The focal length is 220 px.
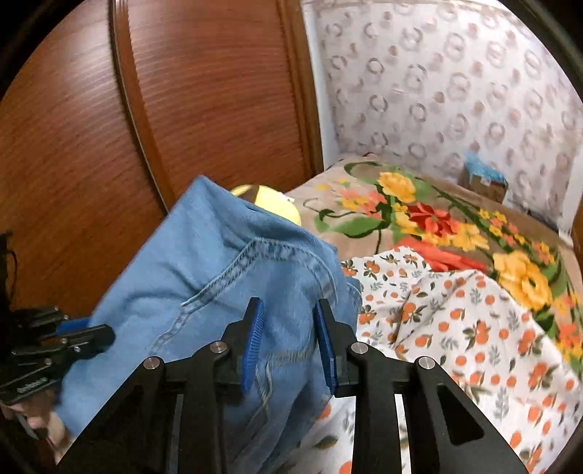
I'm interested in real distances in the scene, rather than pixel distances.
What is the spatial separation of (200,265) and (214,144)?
0.756 meters

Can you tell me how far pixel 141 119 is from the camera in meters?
0.501

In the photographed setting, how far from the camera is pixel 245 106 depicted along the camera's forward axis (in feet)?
2.604

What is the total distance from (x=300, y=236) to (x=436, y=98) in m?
1.423

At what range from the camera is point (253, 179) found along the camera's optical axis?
97.1 centimetres

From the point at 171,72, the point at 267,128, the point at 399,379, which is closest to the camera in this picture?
the point at 399,379

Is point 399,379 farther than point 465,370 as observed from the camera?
No

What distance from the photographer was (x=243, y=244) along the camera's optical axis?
167 mm

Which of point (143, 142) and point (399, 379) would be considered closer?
point (399, 379)

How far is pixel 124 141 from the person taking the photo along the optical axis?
487 millimetres

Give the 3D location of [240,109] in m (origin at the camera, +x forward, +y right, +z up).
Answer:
(0.782, -0.215, 0.566)

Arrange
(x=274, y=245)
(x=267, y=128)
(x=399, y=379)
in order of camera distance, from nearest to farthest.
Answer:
(x=399, y=379) < (x=274, y=245) < (x=267, y=128)

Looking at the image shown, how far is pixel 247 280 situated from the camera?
15.7 cm

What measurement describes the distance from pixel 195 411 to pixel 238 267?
4.88 inches

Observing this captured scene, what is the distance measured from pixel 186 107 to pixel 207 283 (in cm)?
74.1

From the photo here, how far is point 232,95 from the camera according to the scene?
72.5 cm

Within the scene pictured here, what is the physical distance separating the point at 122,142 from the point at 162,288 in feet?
2.080

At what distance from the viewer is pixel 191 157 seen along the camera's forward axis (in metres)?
0.705

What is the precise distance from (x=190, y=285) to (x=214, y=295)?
0.84 inches

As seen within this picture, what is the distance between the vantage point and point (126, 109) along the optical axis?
447 mm

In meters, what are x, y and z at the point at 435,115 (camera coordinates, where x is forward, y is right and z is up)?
(0.988, 0.841, 0.796)

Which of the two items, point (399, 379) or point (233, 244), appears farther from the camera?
point (233, 244)

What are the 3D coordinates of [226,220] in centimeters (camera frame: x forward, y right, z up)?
(17.4, -5.3, 2.4)
